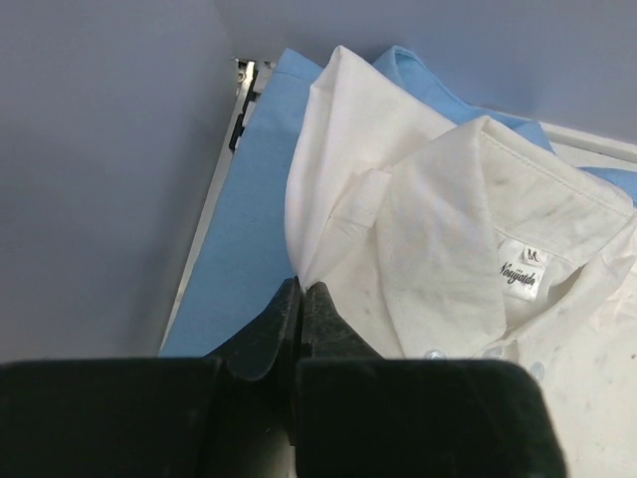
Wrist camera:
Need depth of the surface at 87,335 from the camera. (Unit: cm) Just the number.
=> 19
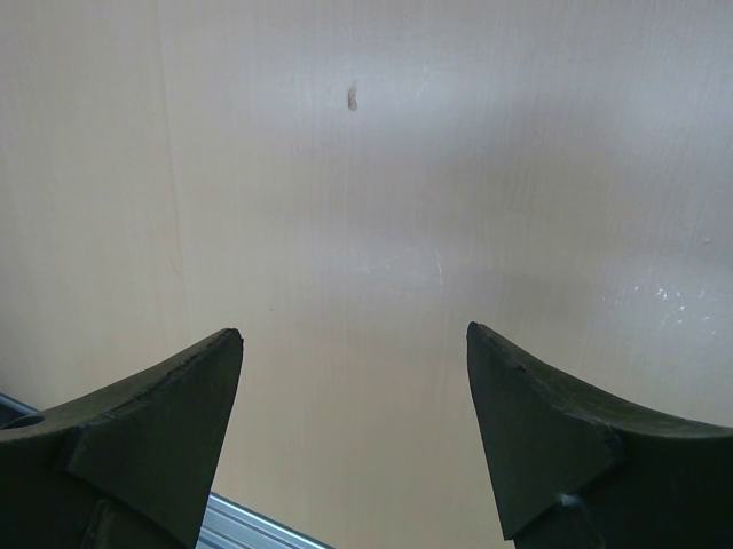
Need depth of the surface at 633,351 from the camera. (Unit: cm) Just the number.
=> 22
